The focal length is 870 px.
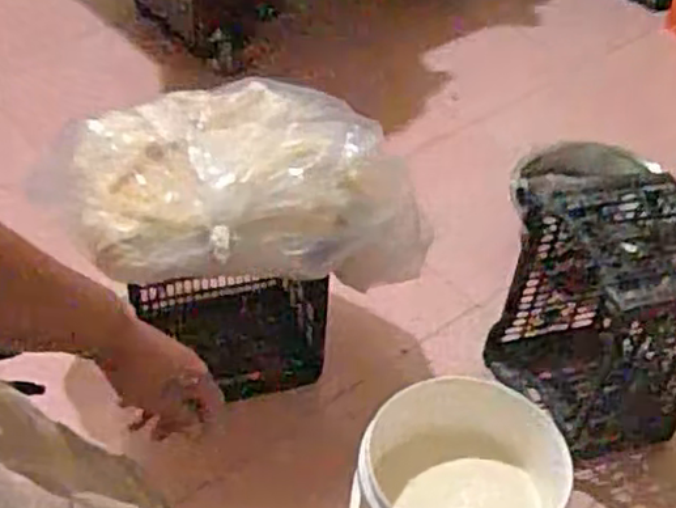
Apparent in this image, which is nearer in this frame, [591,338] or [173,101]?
[173,101]

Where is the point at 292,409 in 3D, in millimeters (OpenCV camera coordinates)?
(-92, 315, 1746)

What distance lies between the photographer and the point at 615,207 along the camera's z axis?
1.683m

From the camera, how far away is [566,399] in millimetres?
1757

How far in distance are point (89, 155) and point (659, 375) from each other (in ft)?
3.609

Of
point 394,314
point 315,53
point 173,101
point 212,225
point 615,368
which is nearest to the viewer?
point 212,225

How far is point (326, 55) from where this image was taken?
2890 mm

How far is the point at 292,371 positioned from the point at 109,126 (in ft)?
2.017

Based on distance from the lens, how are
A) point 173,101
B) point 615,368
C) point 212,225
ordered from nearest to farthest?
1. point 212,225
2. point 173,101
3. point 615,368

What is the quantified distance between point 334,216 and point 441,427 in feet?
1.262

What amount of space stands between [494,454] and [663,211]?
1.893 feet

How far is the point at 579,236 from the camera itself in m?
1.720

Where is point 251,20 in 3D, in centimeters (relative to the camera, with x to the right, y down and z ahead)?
(-26.6, -71.7, 284.0)

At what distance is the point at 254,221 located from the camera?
1.354 meters

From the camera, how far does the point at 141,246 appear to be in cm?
135.8

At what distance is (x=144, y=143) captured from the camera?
1.438 meters

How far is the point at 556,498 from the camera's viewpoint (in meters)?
1.356

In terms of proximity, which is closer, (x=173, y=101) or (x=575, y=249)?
(x=173, y=101)

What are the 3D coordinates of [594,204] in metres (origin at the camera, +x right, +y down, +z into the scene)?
(0.497, -0.091, 1.703)

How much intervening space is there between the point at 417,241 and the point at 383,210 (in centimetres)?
9.9

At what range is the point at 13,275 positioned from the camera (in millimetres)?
532

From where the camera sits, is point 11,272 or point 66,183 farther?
point 66,183

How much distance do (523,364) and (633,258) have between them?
34.1cm
